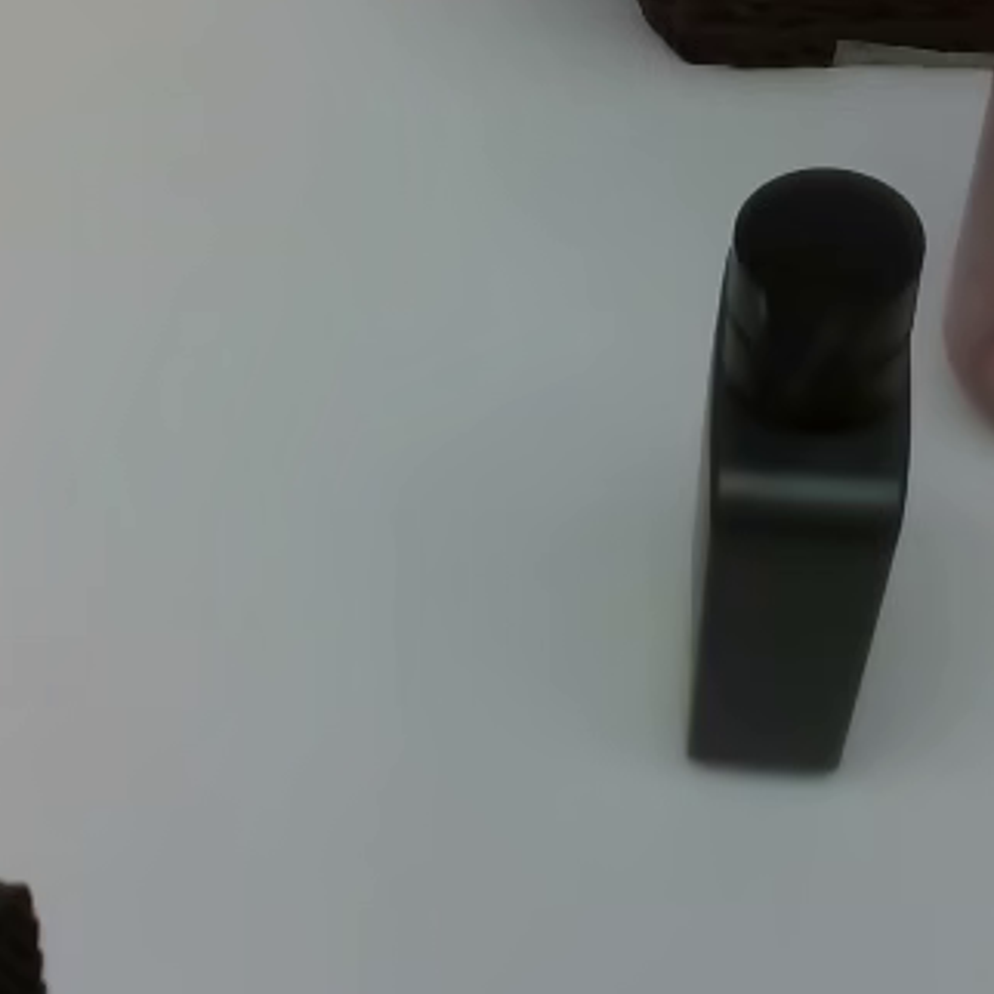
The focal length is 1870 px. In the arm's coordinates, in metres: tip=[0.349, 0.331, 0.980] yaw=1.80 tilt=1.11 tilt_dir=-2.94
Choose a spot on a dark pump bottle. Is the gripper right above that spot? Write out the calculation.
Dark pump bottle: pixel (807, 384)
Where the gripper would land: below the picture
Offset right in the picture ≈ 0.040 m
Offset up in the picture ≈ 0.151 m
Picture right, in the arm's axes = (cos(yaw), sin(yaw)) = (cos(1.80), sin(1.80)) = (-0.227, 0.974)
Picture up, in the arm's axes = (-sin(yaw), cos(yaw)) = (-0.974, -0.227)
Move = offset right * picture right + offset up * picture up = 0.040 * (-0.227, 0.974) + 0.151 * (-0.974, -0.227) = (-0.156, 0.005) m
Goal = tip + move = (0.349, 0.331) + (-0.156, 0.005) = (0.193, 0.336) m
Length of the move = sqrt((-0.156)^2 + 0.005^2) = 0.156 m
Lined up (within 0.02 m)? 0.156 >= 0.02, so no
